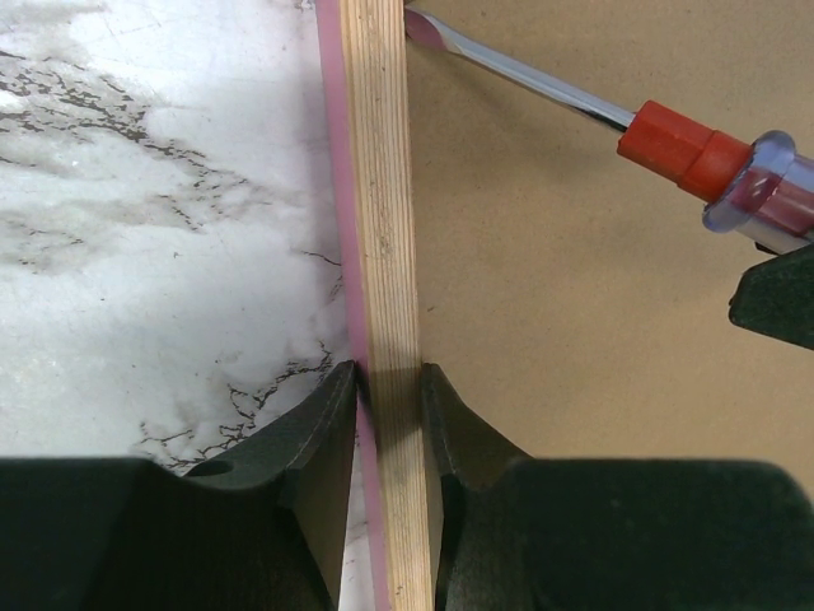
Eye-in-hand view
Lateral shift needed to align the end effector with the screwdriver at (756, 187), in inches?
Estimate: 2.7 inches right.
